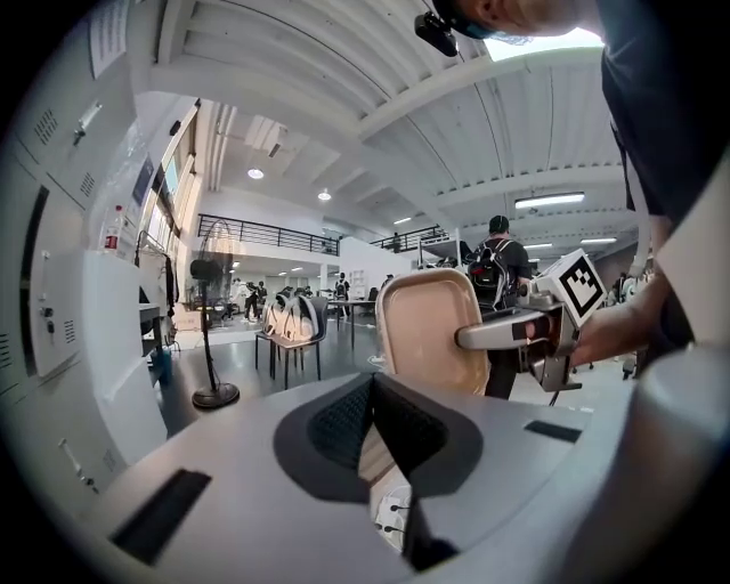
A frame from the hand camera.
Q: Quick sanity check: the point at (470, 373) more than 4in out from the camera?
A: yes
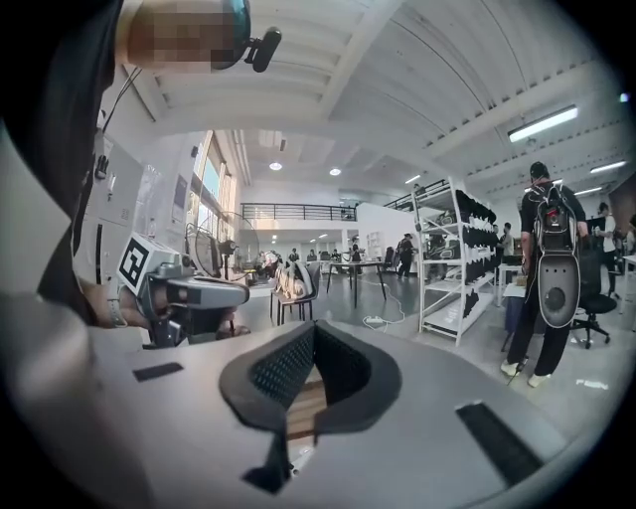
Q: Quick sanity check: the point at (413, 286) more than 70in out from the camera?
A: yes
